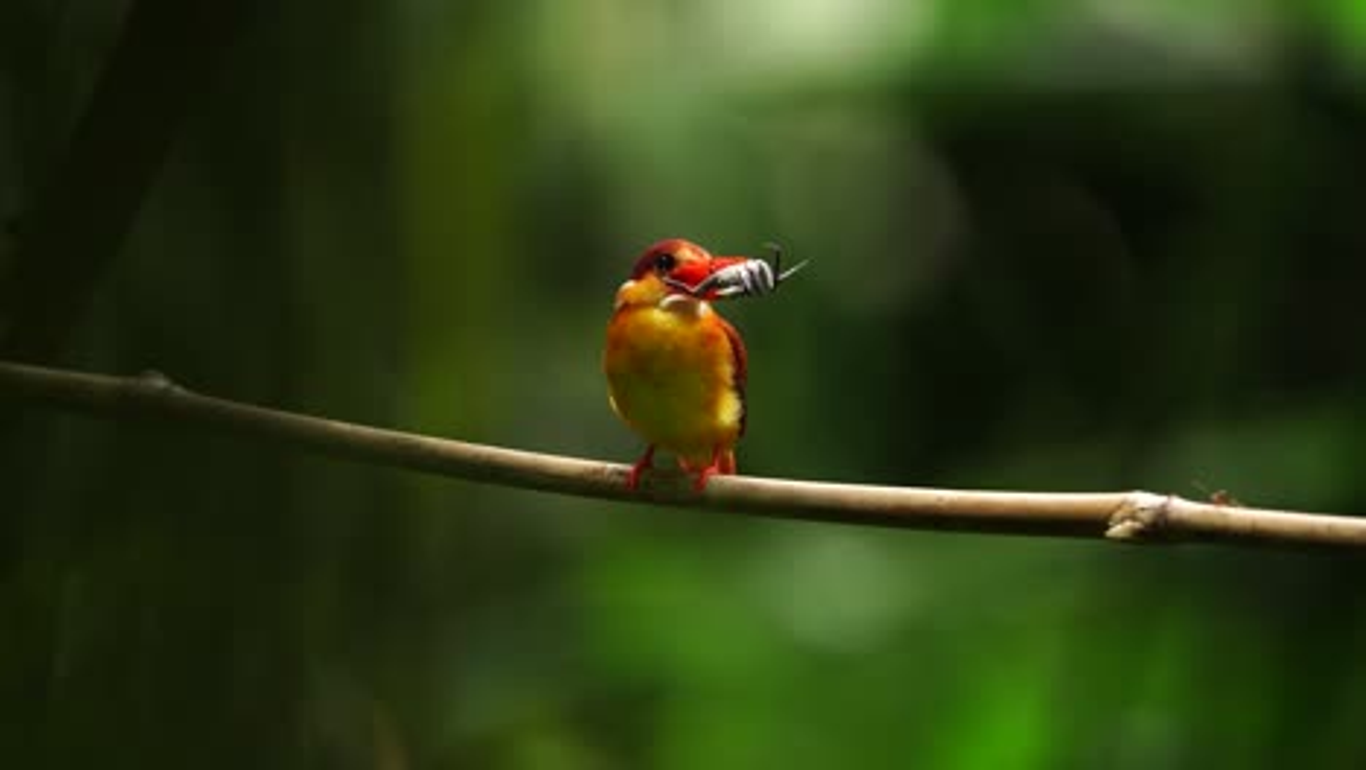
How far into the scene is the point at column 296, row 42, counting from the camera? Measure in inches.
15in.
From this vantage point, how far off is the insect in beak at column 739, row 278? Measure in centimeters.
It's roughly 55cm from the lens.
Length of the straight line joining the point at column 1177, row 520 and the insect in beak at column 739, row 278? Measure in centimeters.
~11cm
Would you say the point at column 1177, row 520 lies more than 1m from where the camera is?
no
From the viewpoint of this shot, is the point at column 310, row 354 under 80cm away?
yes
